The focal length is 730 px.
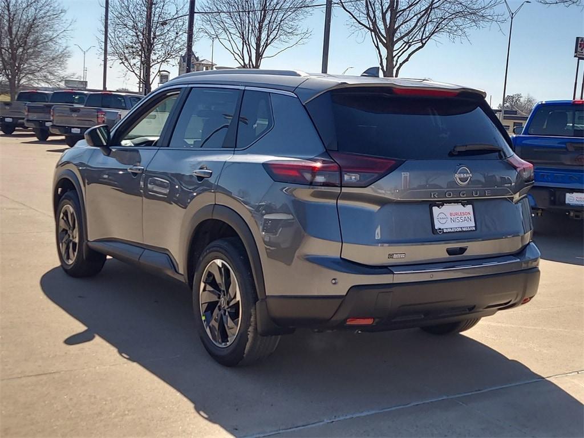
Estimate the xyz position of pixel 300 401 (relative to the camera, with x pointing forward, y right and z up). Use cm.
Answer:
(407, 5, -102)

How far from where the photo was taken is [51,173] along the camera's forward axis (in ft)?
49.8

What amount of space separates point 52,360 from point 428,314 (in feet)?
7.53

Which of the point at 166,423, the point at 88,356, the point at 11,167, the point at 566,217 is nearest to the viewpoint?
the point at 166,423

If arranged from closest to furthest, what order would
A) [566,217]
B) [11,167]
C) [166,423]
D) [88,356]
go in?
[166,423] < [88,356] < [566,217] < [11,167]

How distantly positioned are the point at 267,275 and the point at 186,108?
69.7 inches

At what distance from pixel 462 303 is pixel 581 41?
25.4 m

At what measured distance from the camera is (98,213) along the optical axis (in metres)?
5.98

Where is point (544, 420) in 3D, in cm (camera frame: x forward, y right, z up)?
(402, 140, -111)

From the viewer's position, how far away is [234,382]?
427 centimetres

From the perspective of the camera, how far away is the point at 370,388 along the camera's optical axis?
4324 mm

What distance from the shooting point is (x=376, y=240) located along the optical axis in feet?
12.7

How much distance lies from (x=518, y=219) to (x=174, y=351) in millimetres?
2346

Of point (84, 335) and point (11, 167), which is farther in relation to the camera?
point (11, 167)

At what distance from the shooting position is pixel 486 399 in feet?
13.9

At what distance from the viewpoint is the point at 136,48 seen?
36.0 m

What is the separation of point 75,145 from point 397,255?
3861 millimetres

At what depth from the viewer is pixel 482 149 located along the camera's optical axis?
14.4 ft

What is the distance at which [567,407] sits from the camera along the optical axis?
4211 mm

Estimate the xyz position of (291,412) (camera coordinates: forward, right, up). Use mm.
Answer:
(3922, -5, -1042)

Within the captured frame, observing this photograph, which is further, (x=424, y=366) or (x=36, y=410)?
(x=424, y=366)

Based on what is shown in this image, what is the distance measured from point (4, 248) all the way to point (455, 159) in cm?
522

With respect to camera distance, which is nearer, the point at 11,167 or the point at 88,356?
the point at 88,356
